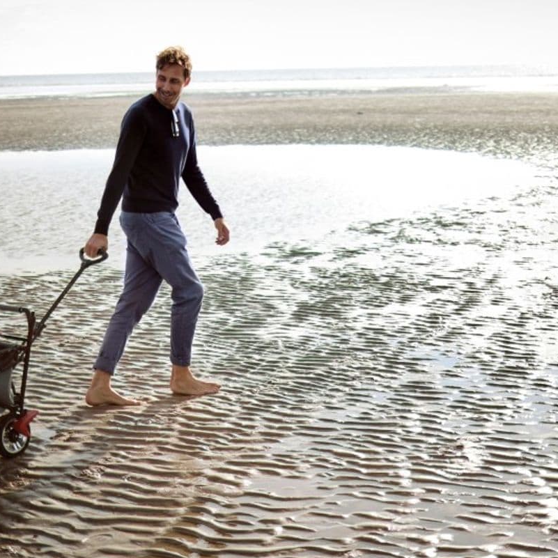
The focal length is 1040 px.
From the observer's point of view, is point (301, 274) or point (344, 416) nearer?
point (344, 416)

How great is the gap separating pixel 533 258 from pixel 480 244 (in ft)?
3.68

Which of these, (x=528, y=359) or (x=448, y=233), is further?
(x=448, y=233)

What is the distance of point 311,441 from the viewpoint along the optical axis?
5866 millimetres

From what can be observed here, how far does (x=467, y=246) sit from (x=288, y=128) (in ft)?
82.8

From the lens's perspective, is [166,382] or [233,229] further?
[233,229]

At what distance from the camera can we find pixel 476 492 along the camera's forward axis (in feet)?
16.6

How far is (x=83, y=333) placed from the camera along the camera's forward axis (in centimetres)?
842

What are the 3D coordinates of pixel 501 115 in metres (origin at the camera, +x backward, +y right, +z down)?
(-42.38, 9.06, -6.65)

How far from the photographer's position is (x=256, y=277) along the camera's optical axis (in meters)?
10.6

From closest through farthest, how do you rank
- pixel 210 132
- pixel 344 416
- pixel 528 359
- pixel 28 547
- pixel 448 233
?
pixel 28 547 → pixel 344 416 → pixel 528 359 → pixel 448 233 → pixel 210 132

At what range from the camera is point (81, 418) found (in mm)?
6278

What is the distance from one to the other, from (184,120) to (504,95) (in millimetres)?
65145

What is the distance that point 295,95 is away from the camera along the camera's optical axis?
242 feet

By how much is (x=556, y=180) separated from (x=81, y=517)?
16.1m

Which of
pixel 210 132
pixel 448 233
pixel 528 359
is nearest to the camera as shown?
pixel 528 359

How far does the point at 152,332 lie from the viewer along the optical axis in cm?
842

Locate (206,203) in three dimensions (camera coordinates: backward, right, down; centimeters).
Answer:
(-702, -49, -51)

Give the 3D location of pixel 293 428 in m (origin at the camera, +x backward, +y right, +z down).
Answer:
(-6.09, 0.09, 0.87)

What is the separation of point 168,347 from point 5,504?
314cm

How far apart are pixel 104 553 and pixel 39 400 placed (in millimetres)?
2402

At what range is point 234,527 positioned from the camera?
4694 mm

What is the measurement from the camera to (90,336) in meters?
8.31
